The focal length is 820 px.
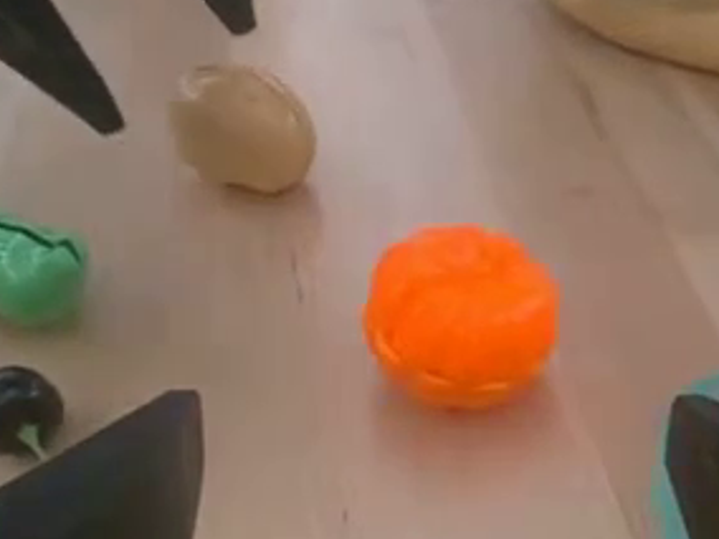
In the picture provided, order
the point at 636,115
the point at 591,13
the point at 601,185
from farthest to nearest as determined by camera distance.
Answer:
the point at 591,13 > the point at 636,115 > the point at 601,185

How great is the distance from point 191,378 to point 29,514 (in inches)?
7.06

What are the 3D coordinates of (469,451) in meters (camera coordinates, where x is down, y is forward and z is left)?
(0.050, 0.221, -0.030)

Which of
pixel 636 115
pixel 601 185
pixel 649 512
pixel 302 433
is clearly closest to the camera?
pixel 649 512

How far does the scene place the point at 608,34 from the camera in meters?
0.357

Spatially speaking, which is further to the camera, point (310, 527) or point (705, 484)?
point (310, 527)

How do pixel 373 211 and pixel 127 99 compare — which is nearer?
pixel 373 211

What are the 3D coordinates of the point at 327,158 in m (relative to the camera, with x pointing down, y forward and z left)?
(-0.043, 0.320, 0.012)

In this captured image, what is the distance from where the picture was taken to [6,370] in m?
0.227

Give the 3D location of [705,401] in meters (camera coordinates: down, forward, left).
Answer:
(0.017, 0.103, -0.044)

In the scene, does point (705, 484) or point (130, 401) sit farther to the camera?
point (130, 401)

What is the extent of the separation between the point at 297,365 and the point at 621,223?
0.398 ft

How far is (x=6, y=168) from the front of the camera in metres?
0.334

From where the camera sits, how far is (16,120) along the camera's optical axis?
0.358 m

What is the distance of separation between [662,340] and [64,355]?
183 millimetres

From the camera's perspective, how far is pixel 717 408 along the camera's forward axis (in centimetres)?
10.0

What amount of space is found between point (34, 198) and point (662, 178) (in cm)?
23.4

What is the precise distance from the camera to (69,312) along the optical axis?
0.887 feet

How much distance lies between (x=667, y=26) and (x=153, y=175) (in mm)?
217

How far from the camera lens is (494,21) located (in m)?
0.386

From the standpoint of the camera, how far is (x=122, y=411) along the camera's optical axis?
0.240 metres

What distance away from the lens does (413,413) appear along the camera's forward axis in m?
0.231

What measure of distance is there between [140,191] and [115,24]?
14.2 cm
